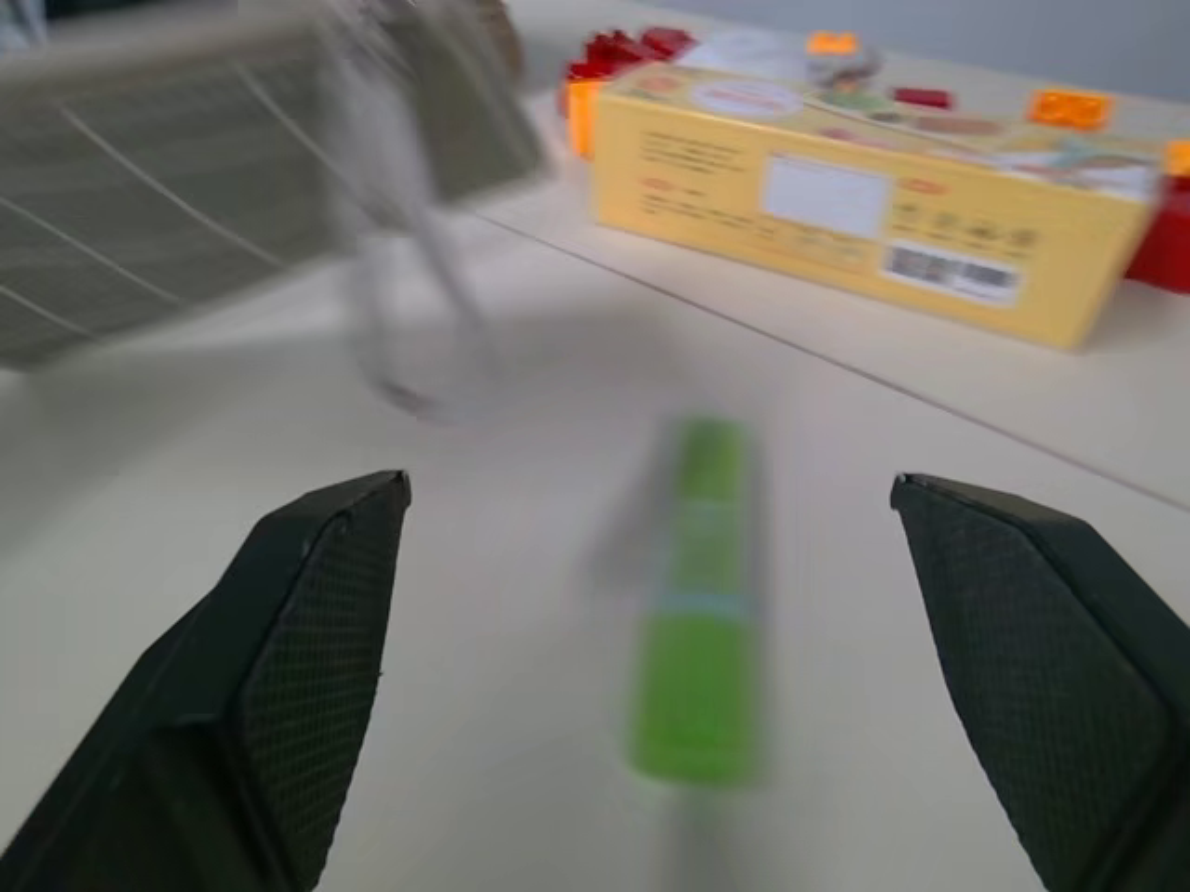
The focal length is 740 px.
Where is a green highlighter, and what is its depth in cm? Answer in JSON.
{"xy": [696, 701], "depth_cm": 15.8}
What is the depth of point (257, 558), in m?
0.068
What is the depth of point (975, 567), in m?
0.081
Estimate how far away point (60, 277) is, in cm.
20.4
